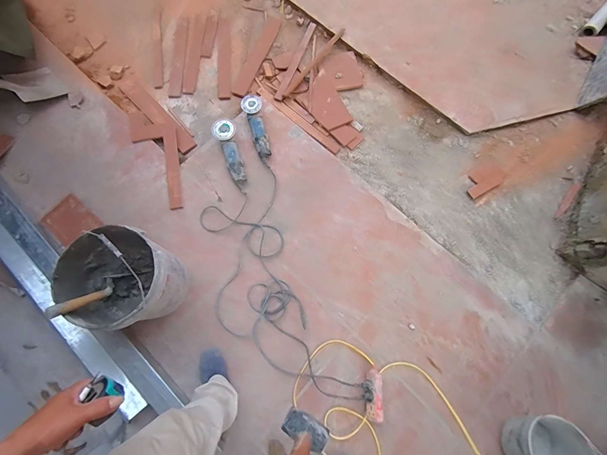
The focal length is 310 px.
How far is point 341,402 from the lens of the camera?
3.716 ft

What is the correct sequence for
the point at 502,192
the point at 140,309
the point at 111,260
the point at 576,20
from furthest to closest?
the point at 576,20, the point at 502,192, the point at 111,260, the point at 140,309

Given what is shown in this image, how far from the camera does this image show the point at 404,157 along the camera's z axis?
1.474 meters

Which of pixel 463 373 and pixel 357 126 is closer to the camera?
pixel 463 373

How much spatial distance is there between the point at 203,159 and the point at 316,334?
2.922ft

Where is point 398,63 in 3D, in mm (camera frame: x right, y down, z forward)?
(499, -861, 1639)

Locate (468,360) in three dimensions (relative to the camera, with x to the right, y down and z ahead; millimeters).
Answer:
(625, 507, 1188)

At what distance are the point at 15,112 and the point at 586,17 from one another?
3.009m

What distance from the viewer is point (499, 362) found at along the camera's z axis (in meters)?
1.192

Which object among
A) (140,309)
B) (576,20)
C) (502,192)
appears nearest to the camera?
(140,309)

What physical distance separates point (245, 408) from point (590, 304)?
1438 mm

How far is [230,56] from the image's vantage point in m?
1.648

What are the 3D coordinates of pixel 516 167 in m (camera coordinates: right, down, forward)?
(1.001, -0.282, 1.471)

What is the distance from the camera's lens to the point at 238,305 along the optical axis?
1241mm

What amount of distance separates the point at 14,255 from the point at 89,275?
17.73 inches

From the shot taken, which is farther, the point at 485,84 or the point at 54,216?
the point at 485,84

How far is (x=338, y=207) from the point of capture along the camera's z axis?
1.335 metres

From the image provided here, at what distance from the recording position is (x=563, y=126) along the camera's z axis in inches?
61.04

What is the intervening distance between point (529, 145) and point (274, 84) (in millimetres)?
1290

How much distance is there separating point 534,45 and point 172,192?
2046 millimetres

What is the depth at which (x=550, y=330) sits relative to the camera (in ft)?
4.048

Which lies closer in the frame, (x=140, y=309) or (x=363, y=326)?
(x=140, y=309)

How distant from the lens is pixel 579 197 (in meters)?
1.396
